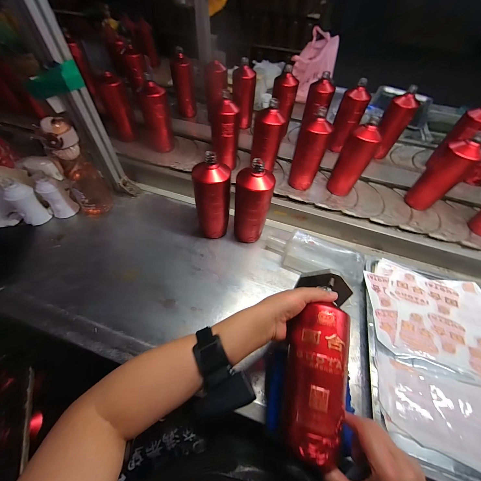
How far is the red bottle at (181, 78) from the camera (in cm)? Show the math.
Edges: (178, 46), (188, 118)
True span ~ 29.1 cm
Apparent span = sqrt((188 - 178)**2 + (118 - 46)**2) = 73 px
Focal length ~ 220 px
Distance from the camera = focal length * true span / apparent span = 220 * 29.1 / 73 = 87.7 cm
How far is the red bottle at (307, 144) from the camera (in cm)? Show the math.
Edges: (323, 107), (296, 190)
True span ~ 24.0 cm
Apparent span = sqrt((323 - 296)**2 + (190 - 107)**2) = 87 px
Distance from the camera = focal length * true span / apparent span = 220 * 24.0 / 87 = 60.7 cm
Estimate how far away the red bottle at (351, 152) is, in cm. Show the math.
Edges: (376, 117), (337, 196)
True span ~ 24.4 cm
Apparent span = sqrt((376 - 337)**2 + (196 - 117)**2) = 88 px
Distance from the camera = focal length * true span / apparent span = 220 * 24.4 / 88 = 61.0 cm
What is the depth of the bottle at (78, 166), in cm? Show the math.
Edges: (46, 117), (103, 213)
True span ~ 27.1 cm
Apparent span = sqrt((103 - 46)**2 + (213 - 117)**2) = 112 px
Distance from the camera = focal length * true span / apparent span = 220 * 27.1 / 112 = 53.2 cm
